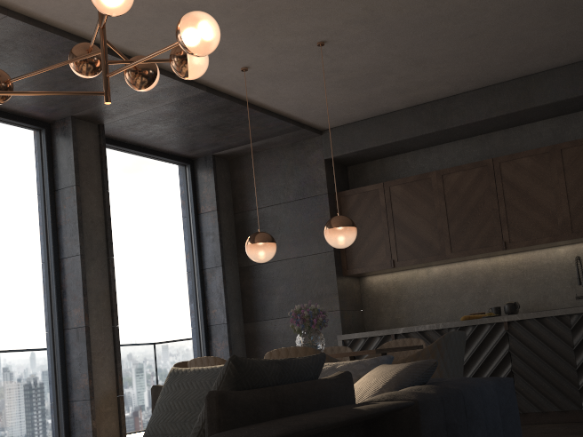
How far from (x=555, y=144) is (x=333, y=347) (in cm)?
287

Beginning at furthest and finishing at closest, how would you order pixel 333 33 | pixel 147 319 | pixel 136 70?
pixel 147 319 > pixel 333 33 > pixel 136 70

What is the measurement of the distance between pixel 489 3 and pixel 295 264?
3556 mm

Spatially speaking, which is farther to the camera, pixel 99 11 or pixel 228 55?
pixel 228 55

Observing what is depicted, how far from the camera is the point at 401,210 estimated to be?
303 inches

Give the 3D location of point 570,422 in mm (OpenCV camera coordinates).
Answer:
(2339, 1710, 6402)

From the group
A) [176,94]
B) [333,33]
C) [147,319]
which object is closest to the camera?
[333,33]

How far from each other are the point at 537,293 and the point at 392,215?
1578mm

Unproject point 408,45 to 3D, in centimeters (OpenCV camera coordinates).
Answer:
(90, -132, 610)

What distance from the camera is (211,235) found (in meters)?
8.33

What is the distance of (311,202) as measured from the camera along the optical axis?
8.10 metres

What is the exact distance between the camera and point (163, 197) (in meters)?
8.10

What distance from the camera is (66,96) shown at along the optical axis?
6.39m

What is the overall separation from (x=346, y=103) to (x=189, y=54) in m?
3.99

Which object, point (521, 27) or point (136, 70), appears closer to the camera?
point (136, 70)

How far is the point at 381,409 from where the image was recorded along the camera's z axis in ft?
8.02

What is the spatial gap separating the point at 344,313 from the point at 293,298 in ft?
1.90

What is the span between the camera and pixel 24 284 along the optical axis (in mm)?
6464

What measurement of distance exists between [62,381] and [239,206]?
2.86 m

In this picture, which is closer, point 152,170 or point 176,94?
point 176,94

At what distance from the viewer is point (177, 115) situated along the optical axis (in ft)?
23.2

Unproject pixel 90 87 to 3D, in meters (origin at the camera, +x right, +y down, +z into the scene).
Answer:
(-1.56, -1.01, 6.25)

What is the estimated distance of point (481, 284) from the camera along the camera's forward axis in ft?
24.7
